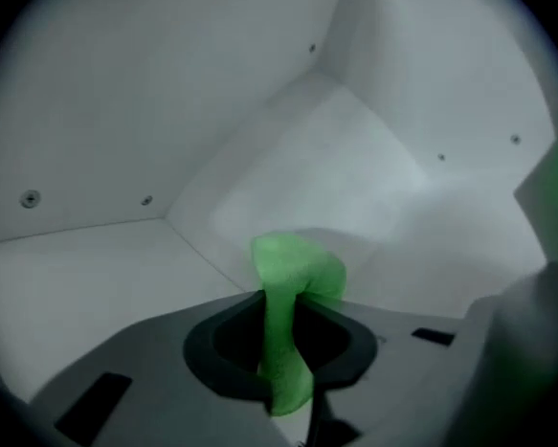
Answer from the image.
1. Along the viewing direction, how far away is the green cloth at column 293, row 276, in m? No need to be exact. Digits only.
0.10
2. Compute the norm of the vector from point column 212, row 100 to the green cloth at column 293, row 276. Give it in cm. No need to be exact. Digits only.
18
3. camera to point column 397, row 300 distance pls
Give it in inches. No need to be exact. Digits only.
9
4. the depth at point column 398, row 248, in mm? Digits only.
218
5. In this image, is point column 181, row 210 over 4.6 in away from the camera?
yes
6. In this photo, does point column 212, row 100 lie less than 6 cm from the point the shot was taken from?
no
